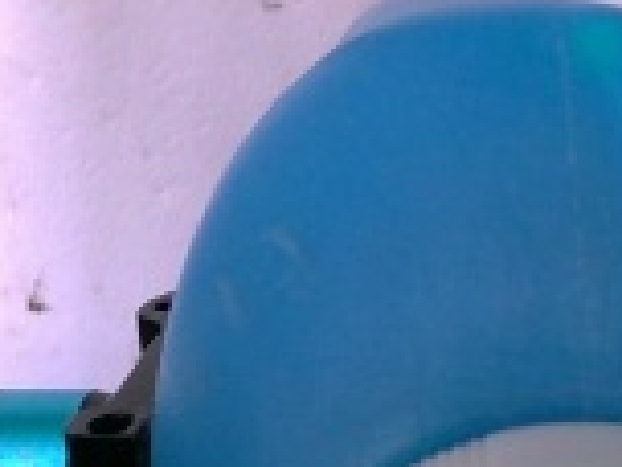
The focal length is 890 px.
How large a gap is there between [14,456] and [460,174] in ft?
0.192

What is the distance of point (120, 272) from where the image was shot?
34.8 cm

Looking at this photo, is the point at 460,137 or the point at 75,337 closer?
the point at 460,137

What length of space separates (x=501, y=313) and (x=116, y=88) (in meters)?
0.273

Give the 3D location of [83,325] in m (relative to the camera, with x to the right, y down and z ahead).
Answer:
(-0.087, 0.037, 0.354)

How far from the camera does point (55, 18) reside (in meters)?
0.328

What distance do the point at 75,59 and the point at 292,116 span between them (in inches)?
10.02

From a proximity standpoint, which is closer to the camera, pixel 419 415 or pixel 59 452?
pixel 419 415

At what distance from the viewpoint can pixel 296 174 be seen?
0.090 m

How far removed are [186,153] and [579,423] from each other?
0.274m

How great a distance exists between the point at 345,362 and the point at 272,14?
259 mm

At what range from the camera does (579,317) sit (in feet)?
0.256

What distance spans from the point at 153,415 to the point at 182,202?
0.813 feet

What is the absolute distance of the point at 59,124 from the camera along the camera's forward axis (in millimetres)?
336

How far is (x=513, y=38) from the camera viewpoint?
8.9 centimetres

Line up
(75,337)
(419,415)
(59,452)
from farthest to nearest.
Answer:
(75,337), (59,452), (419,415)

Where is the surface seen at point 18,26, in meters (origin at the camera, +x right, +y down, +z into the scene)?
(-0.101, -0.071, 0.329)

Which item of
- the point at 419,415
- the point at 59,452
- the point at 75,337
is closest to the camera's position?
the point at 419,415

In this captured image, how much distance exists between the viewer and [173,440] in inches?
3.55

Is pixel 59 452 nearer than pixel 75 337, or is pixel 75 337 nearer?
pixel 59 452

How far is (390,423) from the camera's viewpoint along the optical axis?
0.078 m

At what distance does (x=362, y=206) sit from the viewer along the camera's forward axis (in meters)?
0.086

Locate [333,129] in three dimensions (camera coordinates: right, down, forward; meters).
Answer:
(0.002, -0.010, 0.090)
